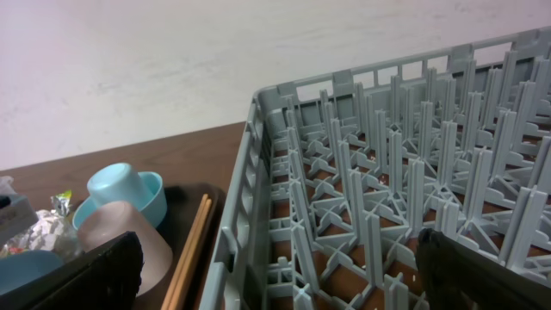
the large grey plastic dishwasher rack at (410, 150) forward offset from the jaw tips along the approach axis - 29.2 centimeters
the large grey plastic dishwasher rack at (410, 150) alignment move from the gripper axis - right: 19.3 centimeters, down: 8.9 centimeters
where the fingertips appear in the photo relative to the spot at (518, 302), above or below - above
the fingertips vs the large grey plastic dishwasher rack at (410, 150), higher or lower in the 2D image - lower
